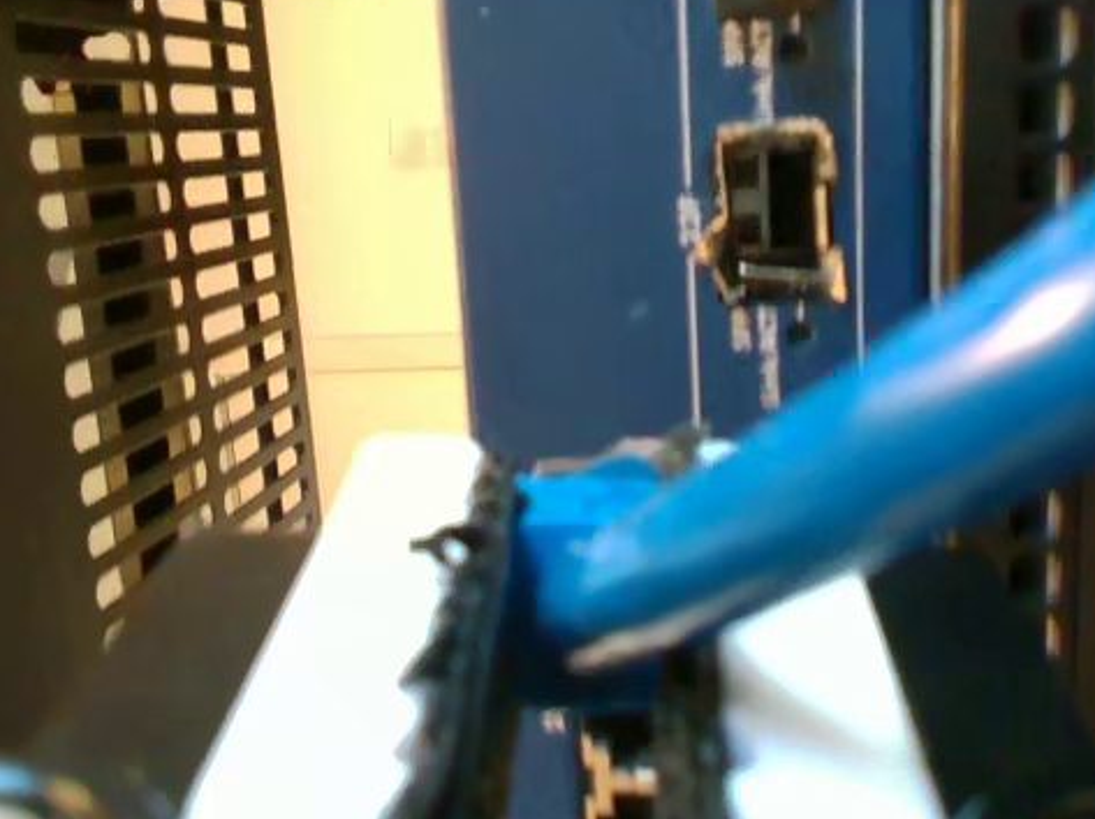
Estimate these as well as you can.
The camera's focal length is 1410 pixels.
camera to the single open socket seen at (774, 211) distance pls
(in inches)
4.9 in.
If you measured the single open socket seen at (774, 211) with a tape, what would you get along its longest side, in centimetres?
1.6 cm.
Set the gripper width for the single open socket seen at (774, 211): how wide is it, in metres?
0.010 m.
